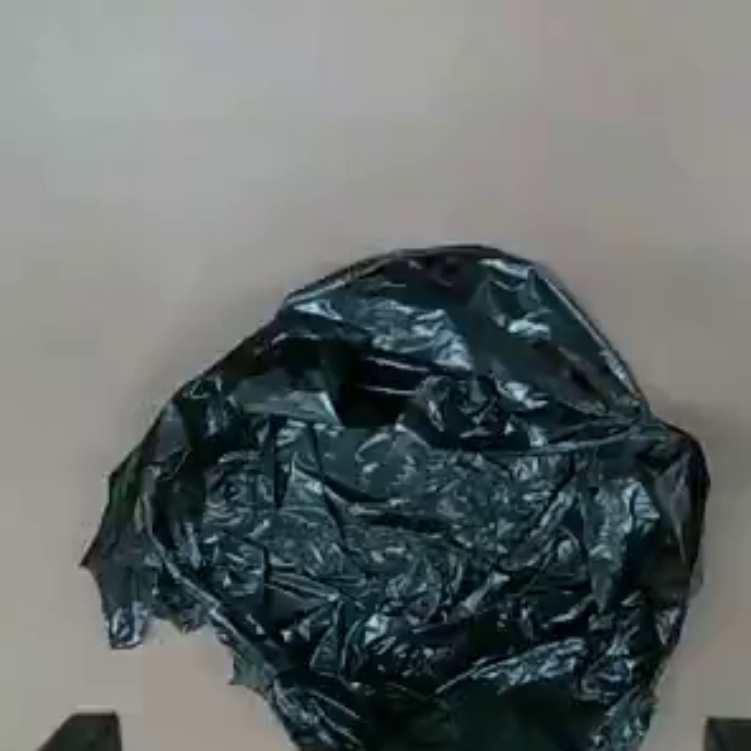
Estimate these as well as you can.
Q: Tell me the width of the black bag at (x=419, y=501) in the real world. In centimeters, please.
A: 33.7 centimeters
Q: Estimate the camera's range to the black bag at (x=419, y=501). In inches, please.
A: 25.1 inches
